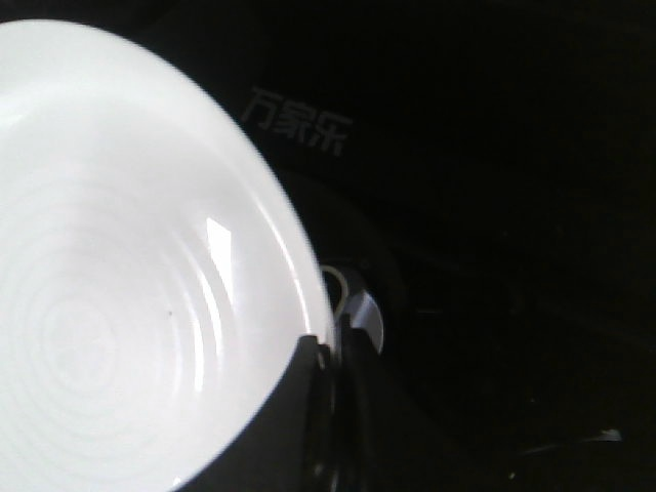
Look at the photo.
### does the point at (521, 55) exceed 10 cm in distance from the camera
yep

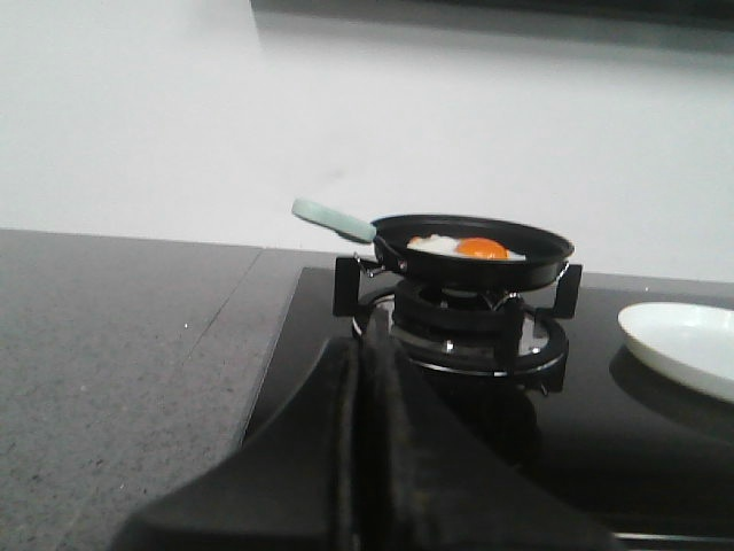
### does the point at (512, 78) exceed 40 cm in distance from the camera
yep

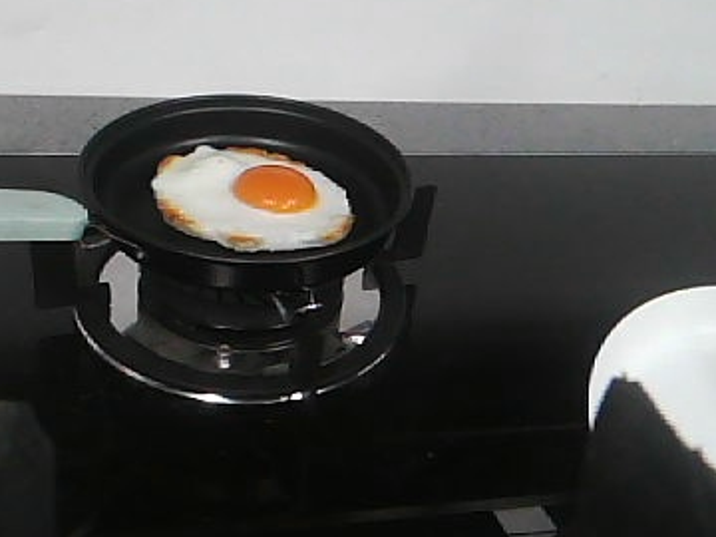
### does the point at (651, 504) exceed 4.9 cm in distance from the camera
yep

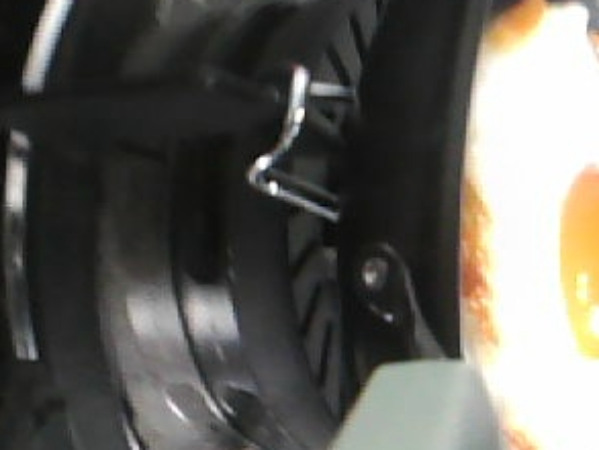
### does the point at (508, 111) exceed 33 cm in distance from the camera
nope

